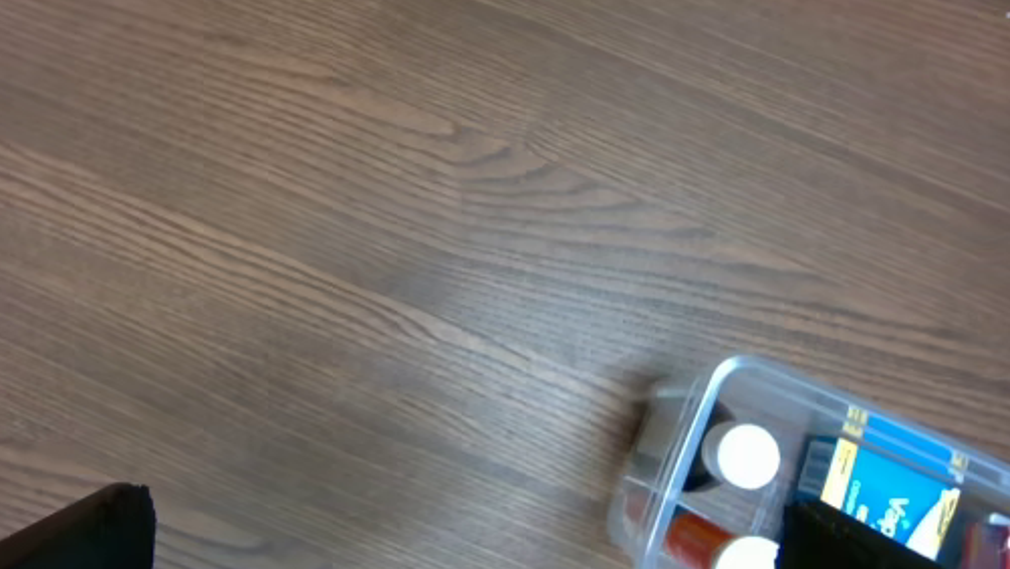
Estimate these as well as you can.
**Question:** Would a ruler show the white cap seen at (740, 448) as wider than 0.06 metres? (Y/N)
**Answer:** N

